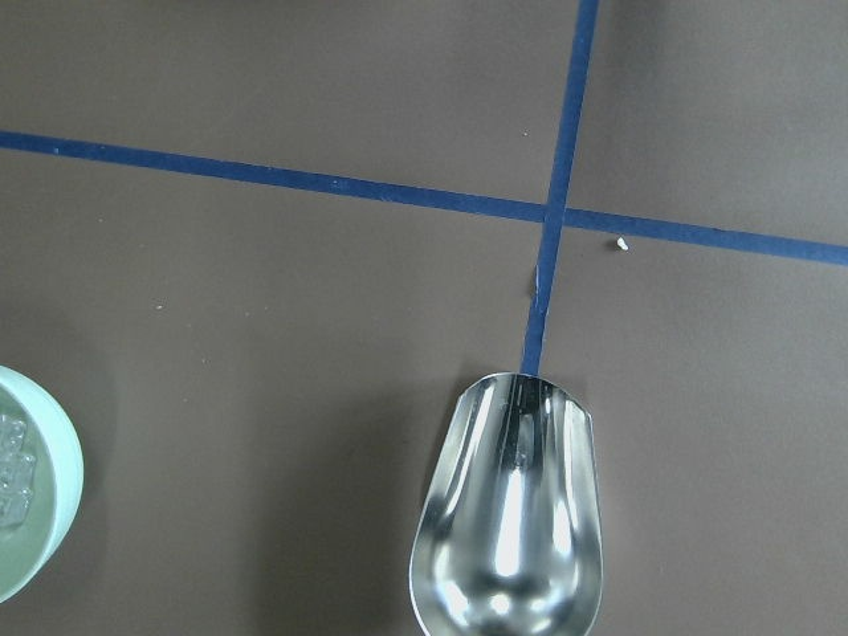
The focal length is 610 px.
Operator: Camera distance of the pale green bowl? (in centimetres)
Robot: 31.9 centimetres.
